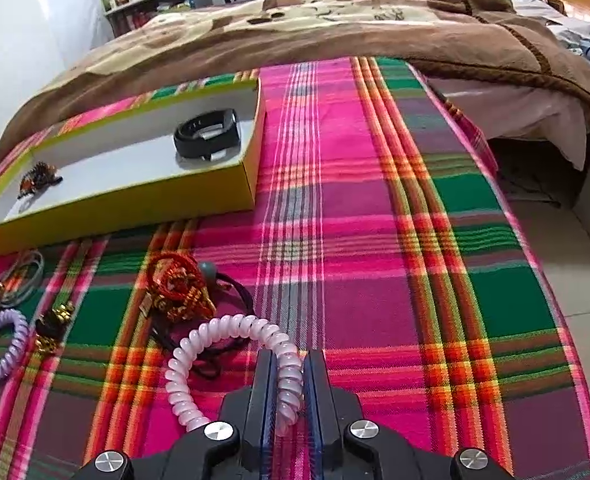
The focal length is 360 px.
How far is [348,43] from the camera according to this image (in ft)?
2.246

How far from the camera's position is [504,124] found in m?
0.655

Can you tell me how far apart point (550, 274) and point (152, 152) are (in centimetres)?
88.5

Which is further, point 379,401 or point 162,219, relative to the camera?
point 162,219

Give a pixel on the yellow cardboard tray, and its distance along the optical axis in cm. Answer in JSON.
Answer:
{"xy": [105, 209], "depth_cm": 20.1}

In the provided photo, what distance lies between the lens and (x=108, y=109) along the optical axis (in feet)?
1.399

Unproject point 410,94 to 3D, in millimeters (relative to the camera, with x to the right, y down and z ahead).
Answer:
(109, -140, 305)

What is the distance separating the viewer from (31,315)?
0.176 metres

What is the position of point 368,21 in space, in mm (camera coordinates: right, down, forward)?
(206, -617, 845)

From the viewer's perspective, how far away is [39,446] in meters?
0.115

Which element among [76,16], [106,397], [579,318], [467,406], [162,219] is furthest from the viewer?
[76,16]

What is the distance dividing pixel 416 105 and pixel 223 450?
30.3cm

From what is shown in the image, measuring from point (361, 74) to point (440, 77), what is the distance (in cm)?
38.3

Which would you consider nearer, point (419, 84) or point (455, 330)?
point (455, 330)

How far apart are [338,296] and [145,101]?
15.27 inches

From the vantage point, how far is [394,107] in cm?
28.7

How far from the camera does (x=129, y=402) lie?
13.1 cm

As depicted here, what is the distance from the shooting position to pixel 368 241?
179 mm
